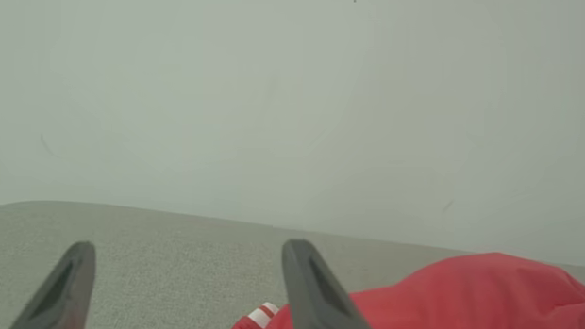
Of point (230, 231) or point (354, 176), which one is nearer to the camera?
point (230, 231)

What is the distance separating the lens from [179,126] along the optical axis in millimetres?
633

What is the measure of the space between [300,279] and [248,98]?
0.555 meters

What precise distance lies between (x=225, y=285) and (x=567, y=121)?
0.532 meters

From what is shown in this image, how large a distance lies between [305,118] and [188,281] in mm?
346

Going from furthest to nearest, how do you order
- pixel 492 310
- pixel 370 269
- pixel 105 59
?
pixel 105 59, pixel 370 269, pixel 492 310

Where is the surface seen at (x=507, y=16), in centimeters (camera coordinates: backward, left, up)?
(-64.4, -24.9, 17.2)

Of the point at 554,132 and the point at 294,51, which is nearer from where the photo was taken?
the point at 294,51

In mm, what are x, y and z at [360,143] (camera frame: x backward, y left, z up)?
(-663, -88, 25)

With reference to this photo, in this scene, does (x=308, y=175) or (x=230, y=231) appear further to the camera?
(x=308, y=175)

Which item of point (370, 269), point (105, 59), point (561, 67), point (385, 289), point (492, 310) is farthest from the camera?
point (561, 67)

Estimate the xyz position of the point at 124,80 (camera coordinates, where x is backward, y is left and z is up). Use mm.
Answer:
(-612, 226, 116)

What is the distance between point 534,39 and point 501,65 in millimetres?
45

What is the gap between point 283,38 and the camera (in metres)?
0.622

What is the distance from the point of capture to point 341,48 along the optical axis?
63.2cm

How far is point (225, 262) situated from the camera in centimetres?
39.4

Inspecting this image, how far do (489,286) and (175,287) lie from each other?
20.9 centimetres

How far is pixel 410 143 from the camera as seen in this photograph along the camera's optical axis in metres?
0.670

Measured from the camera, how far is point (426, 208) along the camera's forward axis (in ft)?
2.281

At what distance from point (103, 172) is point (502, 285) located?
53.4 cm

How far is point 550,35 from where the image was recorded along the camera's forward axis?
65.4 centimetres

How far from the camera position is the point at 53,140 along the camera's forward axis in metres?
0.620

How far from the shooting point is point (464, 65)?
0.653m
